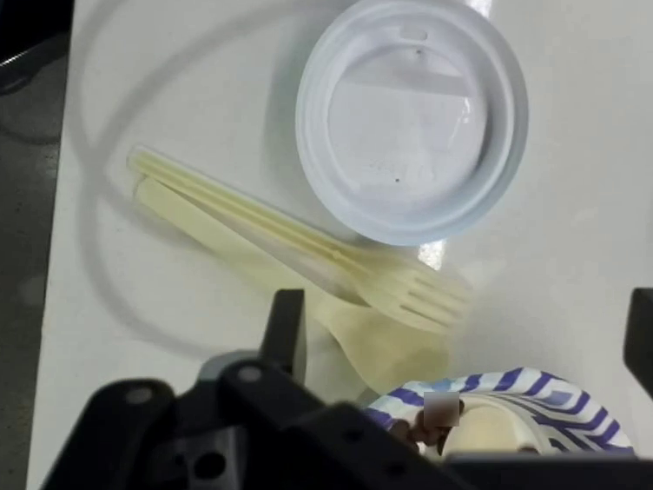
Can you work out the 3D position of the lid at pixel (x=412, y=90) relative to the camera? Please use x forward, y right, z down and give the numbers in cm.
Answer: (25.8, 2.4, -5.7)
